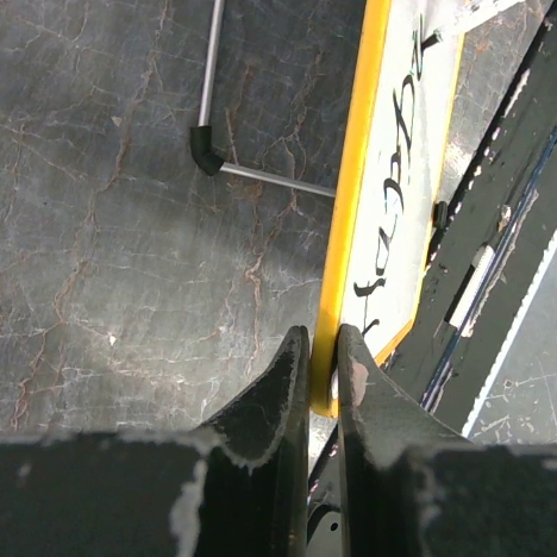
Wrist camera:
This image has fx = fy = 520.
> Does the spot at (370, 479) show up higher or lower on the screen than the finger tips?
Lower.
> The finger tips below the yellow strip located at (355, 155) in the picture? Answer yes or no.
Yes.
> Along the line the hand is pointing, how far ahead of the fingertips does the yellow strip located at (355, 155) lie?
Roughly 0.024 m.
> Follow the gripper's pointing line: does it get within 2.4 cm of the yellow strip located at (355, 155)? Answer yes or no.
no
